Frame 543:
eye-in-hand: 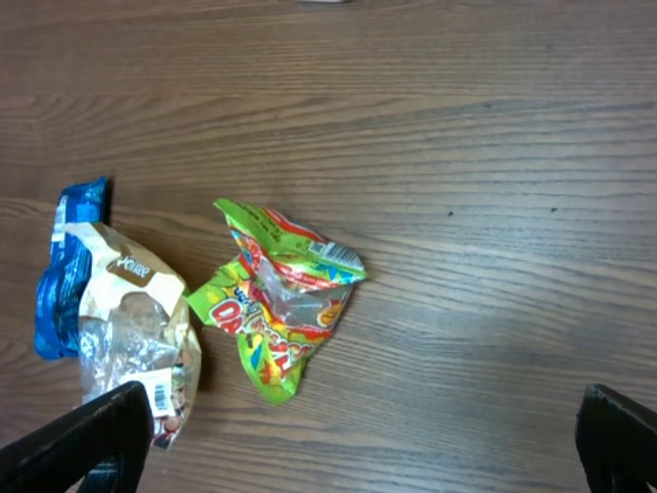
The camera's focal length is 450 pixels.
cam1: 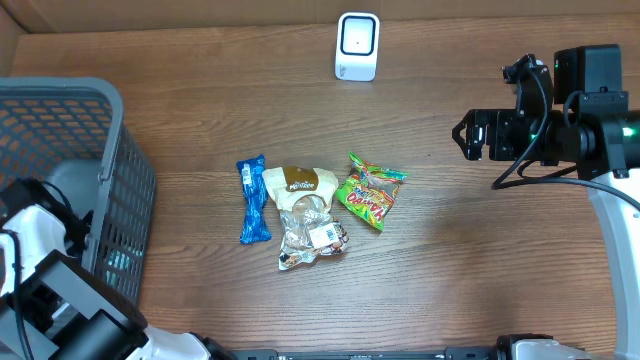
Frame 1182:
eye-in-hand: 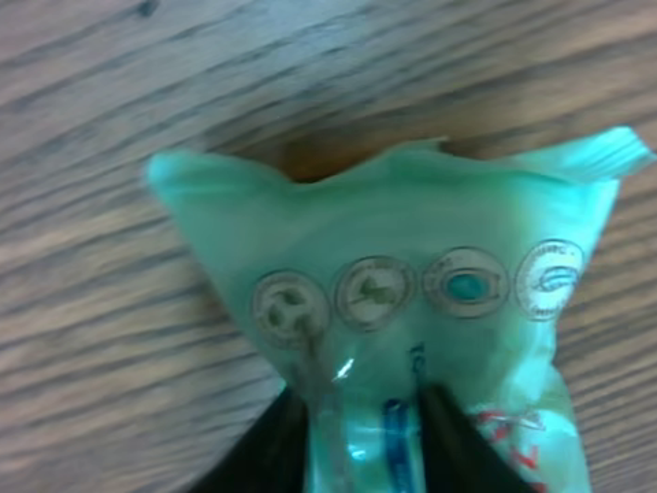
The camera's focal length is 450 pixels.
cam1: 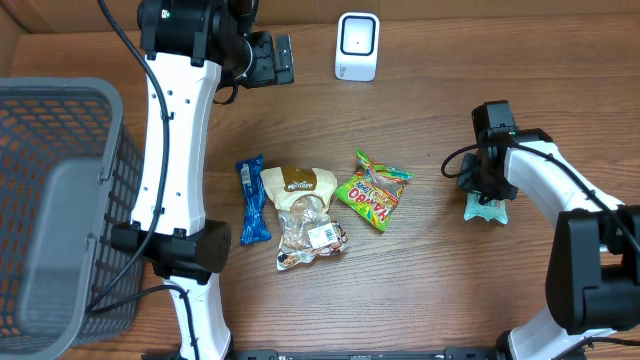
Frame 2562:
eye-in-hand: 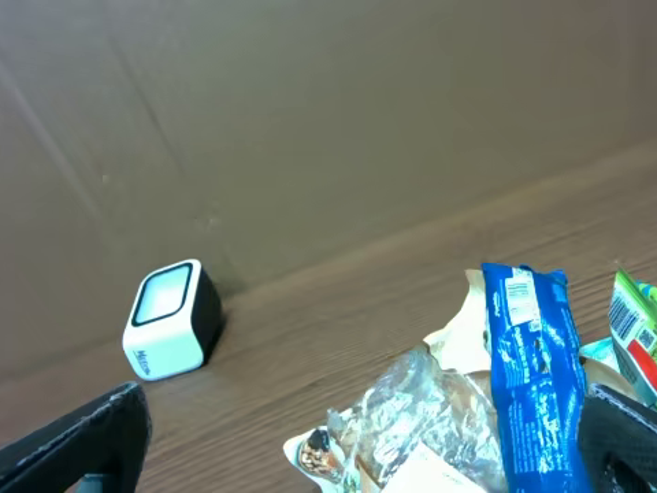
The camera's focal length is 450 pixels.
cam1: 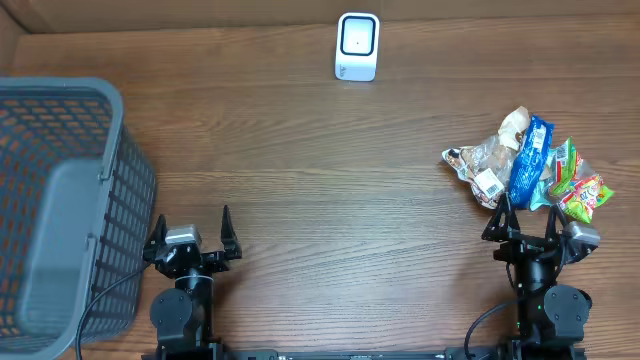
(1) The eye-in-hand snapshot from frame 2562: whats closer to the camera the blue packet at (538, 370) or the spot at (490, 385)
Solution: Comparing the blue packet at (538, 370) with the spot at (490, 385), the nearer to the camera is the blue packet at (538, 370).
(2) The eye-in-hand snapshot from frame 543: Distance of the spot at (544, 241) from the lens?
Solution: Relative to the camera, the spot at (544, 241) sits at a depth of 32.6 cm.
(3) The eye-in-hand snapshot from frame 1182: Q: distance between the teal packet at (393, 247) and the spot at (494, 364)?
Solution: distance from the teal packet at (393, 247) to the spot at (494, 364) is roughly 3.3 cm
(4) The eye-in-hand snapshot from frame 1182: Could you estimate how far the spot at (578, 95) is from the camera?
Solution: The scene depth at the spot at (578, 95) is 9.6 cm.
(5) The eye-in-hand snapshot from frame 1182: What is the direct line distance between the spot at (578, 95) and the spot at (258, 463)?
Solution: The spot at (258, 463) lies at a distance from the spot at (578, 95) of about 9.9 cm.
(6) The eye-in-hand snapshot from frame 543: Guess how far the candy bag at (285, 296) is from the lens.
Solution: The distance from the camera to the candy bag at (285, 296) is 34.6 cm.
